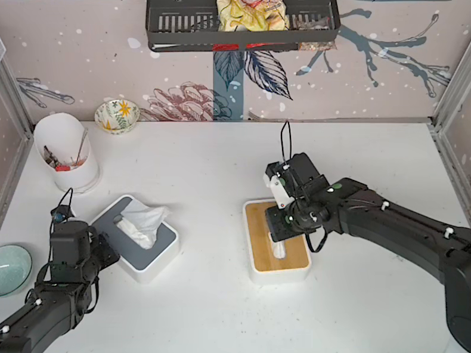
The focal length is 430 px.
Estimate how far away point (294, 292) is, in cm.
90.6
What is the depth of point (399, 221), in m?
0.58
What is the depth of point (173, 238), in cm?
92.7
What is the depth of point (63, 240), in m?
0.69
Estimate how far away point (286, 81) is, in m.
1.20
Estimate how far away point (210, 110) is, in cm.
125.2
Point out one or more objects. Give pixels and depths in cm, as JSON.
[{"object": "white utensil holder cup", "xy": [62, 140], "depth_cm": 100.9}, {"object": "floral patterned small bowl", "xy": [114, 116], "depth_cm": 122.7}]
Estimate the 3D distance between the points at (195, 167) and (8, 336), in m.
0.69
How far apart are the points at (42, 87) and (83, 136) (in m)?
0.27
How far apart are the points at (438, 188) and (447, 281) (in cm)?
67.9
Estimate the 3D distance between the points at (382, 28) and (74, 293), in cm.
93.3
